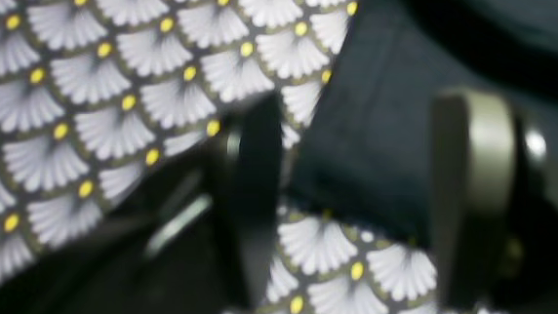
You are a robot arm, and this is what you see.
The distance from the camera to pixel (338, 191) is 0.219 metres.
Pixel (221, 99) and pixel (338, 191) sit about 0.065 metres from each other.
Pixel (374, 222) has a depth from the camera of 0.221 metres.
The depth at pixel (221, 99) is 0.236 metres.
